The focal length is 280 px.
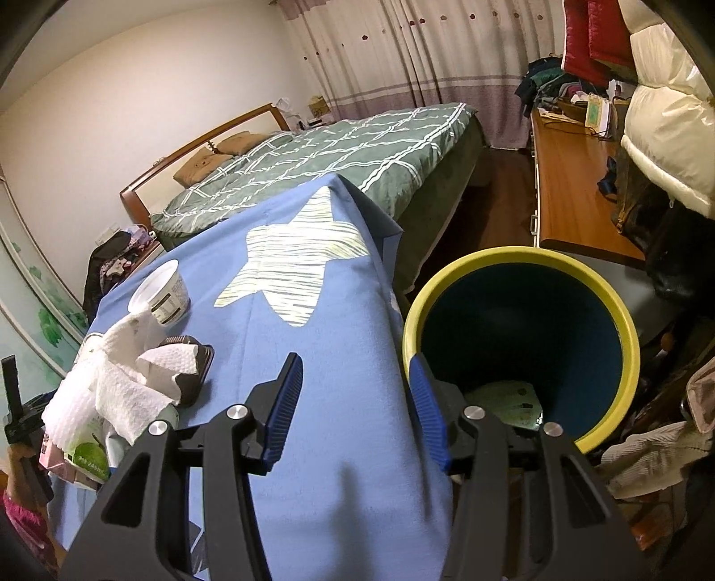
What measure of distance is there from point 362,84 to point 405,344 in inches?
127.59

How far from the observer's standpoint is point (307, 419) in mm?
162

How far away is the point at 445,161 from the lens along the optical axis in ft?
3.645

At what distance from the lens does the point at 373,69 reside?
2.240m

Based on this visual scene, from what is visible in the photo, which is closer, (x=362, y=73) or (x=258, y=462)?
(x=258, y=462)

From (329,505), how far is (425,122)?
166.6cm

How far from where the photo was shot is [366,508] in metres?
0.111

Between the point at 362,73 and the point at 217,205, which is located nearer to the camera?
the point at 217,205

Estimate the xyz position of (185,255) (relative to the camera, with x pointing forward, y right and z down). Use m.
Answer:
(0.422, -0.301, -0.066)

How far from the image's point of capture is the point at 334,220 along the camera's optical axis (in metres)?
0.329

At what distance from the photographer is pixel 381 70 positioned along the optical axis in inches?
87.28

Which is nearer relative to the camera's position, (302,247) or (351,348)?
(351,348)

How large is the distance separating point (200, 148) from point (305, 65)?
1.791 m

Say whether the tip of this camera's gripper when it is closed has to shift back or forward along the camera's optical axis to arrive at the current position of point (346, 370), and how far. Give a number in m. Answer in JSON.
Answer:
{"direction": "forward", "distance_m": 0.053}

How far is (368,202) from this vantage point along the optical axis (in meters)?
0.449

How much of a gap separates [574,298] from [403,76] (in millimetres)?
2977

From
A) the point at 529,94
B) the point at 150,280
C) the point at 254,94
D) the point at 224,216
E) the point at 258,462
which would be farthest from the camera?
the point at 254,94

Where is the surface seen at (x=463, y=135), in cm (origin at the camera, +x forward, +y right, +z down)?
(130.2, 62.6, -90.1)

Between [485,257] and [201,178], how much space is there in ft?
7.612

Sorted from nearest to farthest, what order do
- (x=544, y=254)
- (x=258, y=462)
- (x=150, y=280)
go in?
(x=258, y=462)
(x=544, y=254)
(x=150, y=280)

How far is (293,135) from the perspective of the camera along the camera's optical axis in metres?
2.258

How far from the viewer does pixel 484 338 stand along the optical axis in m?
0.334

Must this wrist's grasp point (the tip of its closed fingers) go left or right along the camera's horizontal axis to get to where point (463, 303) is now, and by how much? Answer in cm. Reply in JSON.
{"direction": "right", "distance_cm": 12.4}

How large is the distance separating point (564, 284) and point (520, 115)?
262.4cm

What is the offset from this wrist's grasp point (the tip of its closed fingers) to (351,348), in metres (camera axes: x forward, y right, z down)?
(0.065, -0.003, 0.004)

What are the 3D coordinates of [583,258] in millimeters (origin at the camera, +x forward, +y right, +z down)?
(399, 453, -68)

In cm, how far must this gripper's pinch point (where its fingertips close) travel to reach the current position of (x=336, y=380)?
5.6
